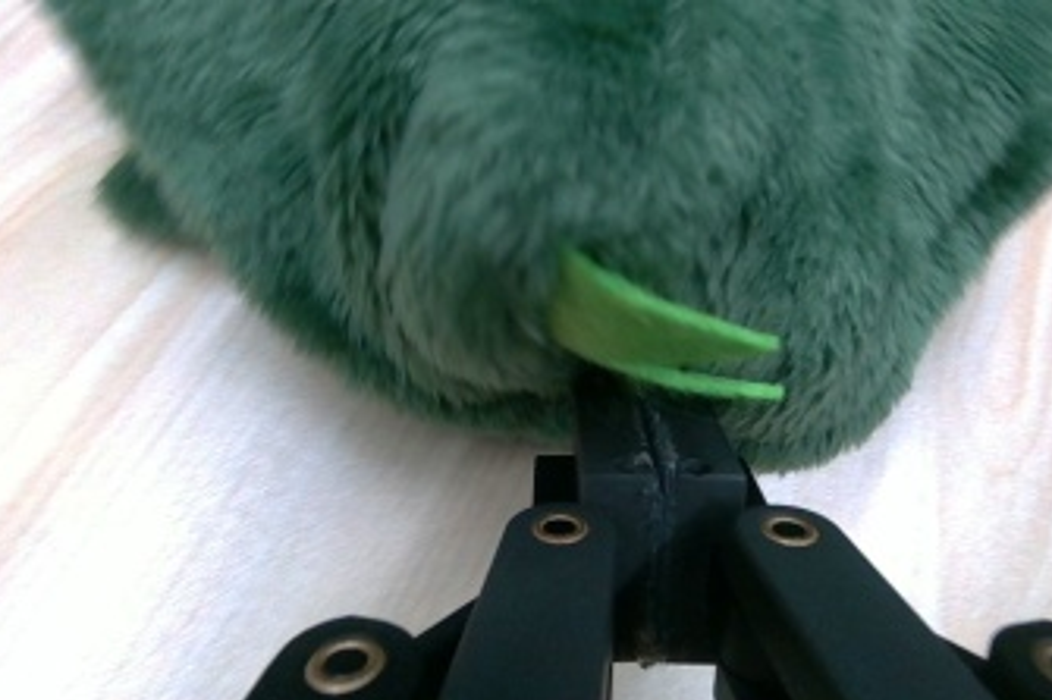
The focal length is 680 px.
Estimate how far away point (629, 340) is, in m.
0.081
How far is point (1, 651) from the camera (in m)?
0.099
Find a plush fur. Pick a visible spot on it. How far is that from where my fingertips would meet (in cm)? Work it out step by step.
Where the fingertips would meet: at (629, 422), depth ≈ 11.4 cm
Plush fur: at (598, 174), depth ≈ 8.6 cm
Forward = object depth − fingertip depth = 8.6 − 11.4 = -2.8 cm
Right of the fingertips ≈ -0.6 cm
Down from the fingertips ≈ -3.3 cm
Distance = √(forward² + right² + down²) = √((-2.8)² + (-0.6)² + (-3.3)²) = 4.4 cm
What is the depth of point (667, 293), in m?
0.078
